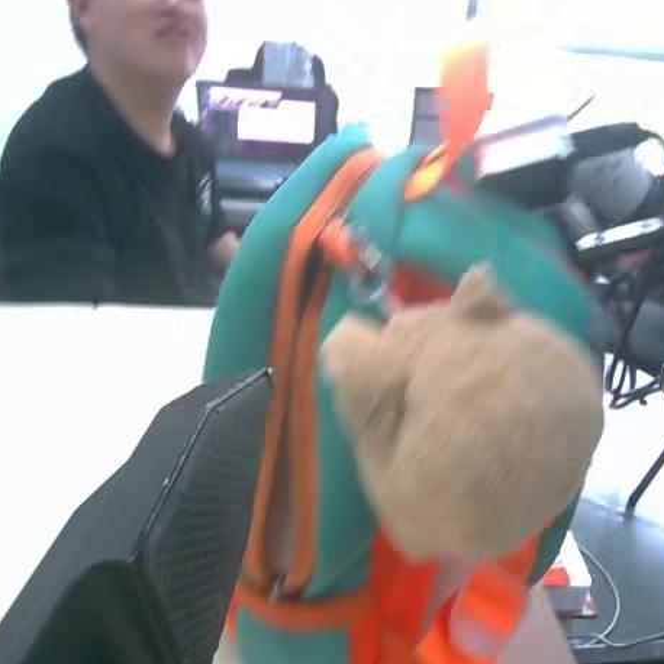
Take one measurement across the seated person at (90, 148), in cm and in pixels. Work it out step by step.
Real span: about 30.4 cm
Opposite edges: (5, 148), (210, 148)
Span in pixels = 210 - 5 = 205 px
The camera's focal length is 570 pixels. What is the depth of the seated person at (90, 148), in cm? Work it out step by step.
Depth = focal length * real span / span in pixels = 570 * 30.4 / 205 = 84.5 cm
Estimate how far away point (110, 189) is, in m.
0.848
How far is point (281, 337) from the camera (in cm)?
20.0
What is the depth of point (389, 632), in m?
0.220
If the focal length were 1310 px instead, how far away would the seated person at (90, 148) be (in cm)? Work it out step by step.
Depth = focal length * real span / span in pixels = 1310 * 30.4 / 205 = 194.3 cm
